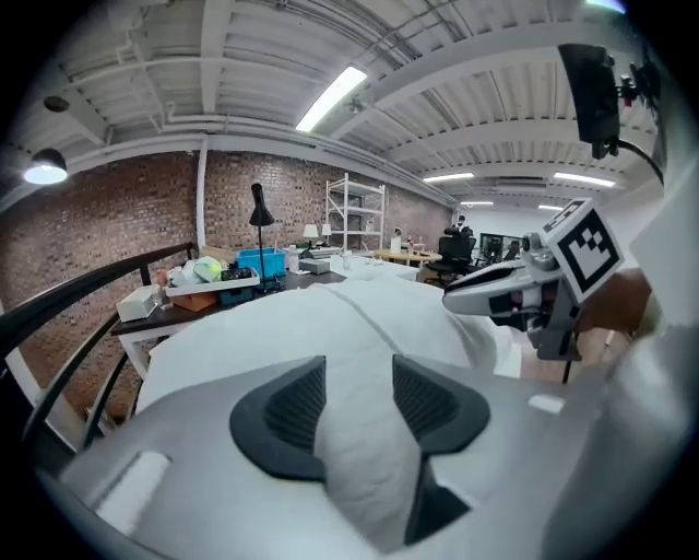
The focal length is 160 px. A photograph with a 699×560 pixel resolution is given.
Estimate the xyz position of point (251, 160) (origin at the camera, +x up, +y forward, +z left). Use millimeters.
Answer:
(1843, 2059, 1624)

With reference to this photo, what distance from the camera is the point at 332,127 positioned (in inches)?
84.00

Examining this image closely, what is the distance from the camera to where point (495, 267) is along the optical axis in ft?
0.585

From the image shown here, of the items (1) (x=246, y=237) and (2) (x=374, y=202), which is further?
(2) (x=374, y=202)

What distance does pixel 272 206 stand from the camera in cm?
245.3

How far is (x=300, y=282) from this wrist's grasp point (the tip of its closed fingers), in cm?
84.0

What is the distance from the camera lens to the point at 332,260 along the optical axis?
124.3cm

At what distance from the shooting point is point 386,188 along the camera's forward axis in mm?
3887

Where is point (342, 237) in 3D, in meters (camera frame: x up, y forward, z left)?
(0.792, 3.356, 0.240)

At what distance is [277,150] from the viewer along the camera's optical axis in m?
2.228

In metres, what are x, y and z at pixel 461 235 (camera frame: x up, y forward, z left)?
(0.823, 2.973, -2.185)

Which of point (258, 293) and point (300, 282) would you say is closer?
point (258, 293)

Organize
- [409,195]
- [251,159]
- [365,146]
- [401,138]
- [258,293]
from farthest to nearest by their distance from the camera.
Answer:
[409,195] → [365,146] → [401,138] → [251,159] → [258,293]

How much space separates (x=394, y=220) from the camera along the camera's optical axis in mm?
4300

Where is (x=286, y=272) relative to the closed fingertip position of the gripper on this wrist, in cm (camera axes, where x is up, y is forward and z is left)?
(7.5, 96.1, 46.3)

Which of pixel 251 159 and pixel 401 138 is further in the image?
pixel 401 138

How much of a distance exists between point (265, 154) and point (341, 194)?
1566 millimetres

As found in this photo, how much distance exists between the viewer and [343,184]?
2577 mm

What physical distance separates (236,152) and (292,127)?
958 millimetres

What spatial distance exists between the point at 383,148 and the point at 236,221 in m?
3.308

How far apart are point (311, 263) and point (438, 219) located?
6.225 metres

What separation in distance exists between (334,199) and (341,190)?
0.214m

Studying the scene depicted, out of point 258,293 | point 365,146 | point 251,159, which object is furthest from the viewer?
point 365,146

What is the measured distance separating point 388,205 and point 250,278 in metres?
4.107

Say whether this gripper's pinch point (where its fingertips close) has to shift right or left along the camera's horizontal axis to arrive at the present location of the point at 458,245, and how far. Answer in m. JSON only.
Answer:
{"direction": "right", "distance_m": 2.099}

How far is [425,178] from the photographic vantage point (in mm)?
3542
